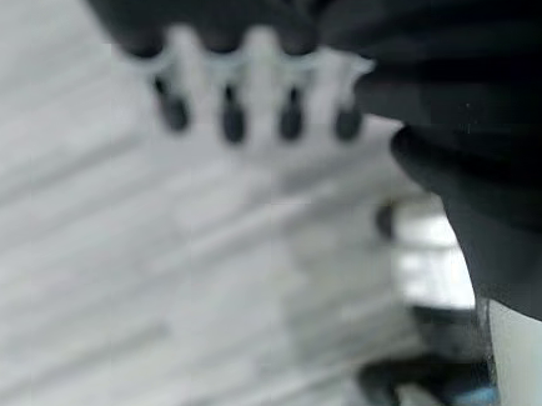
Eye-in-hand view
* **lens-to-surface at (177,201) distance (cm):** 60.8
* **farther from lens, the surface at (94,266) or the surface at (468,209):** surface at (94,266)
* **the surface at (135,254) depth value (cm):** 61.1
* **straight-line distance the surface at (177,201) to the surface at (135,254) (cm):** 10.5
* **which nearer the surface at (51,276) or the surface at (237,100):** surface at (237,100)
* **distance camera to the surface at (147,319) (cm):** 60.8
